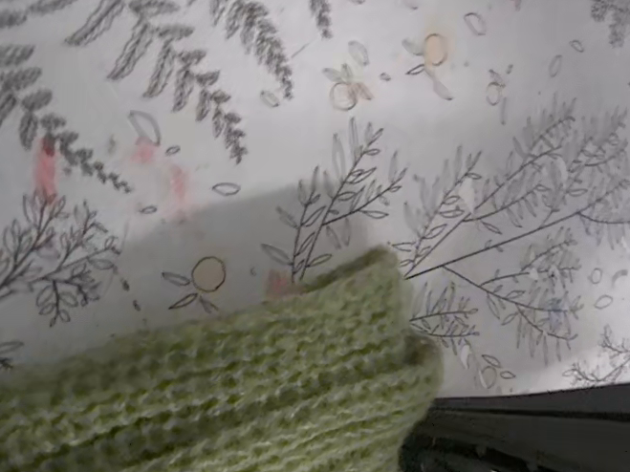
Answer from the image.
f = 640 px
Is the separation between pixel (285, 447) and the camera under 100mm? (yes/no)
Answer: no
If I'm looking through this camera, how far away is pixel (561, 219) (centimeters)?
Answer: 22.8cm
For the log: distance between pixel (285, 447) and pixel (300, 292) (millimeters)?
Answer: 40mm
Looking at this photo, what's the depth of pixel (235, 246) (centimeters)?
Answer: 15.5cm
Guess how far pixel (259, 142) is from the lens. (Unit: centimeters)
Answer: 15.8cm
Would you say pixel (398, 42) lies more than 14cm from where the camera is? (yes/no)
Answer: yes
